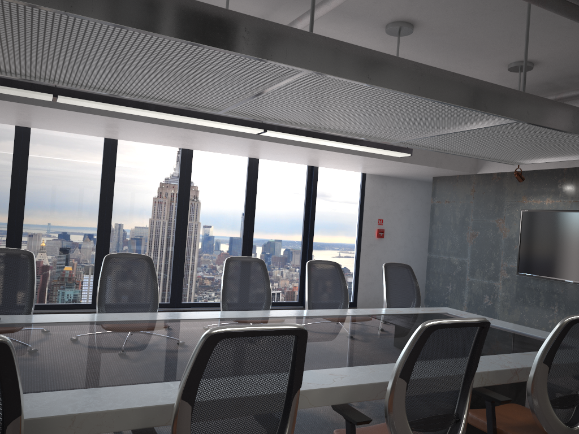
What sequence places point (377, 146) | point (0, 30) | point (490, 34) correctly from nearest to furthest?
1. point (0, 30)
2. point (490, 34)
3. point (377, 146)

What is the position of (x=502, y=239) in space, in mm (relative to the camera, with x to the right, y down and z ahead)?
(3252, 341, 7659)

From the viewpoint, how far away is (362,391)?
2.46 meters

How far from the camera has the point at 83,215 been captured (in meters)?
7.26

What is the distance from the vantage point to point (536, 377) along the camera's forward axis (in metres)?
2.60

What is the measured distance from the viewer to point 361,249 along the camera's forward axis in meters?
9.45

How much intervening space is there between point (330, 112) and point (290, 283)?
5655mm

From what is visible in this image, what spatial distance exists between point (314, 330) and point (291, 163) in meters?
5.47

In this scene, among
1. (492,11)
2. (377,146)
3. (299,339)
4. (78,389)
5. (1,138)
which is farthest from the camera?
(1,138)

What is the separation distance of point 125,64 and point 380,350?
228 centimetres

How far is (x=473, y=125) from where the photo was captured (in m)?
3.63

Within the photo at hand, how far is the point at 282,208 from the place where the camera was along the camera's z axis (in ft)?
28.7

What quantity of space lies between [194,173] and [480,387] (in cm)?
598

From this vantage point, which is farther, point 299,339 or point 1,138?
point 1,138

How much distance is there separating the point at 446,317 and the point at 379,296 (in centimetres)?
507

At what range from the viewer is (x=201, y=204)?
8.07 metres

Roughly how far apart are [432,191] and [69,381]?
307 inches

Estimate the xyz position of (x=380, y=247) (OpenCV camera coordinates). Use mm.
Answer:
(1744, 592, 9638)

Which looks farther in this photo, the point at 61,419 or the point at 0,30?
the point at 0,30

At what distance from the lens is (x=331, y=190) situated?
9.13 m

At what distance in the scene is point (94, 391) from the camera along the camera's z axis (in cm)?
209

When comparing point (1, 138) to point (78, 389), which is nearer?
point (78, 389)

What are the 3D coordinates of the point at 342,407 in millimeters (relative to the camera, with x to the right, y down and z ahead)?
(256, 921, 2428)
